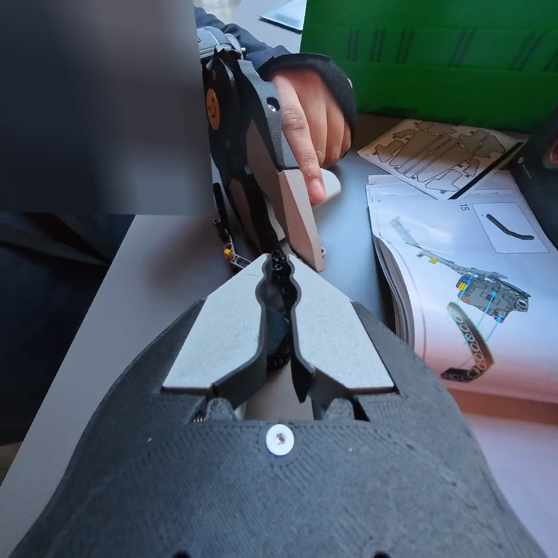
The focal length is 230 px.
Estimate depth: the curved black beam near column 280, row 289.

14.2 centimeters

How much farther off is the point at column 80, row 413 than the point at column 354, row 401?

10.7 centimeters

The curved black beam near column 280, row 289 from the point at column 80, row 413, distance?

17.3 centimeters

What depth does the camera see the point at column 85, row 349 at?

19.1 centimeters

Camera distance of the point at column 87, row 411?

16.9 centimeters

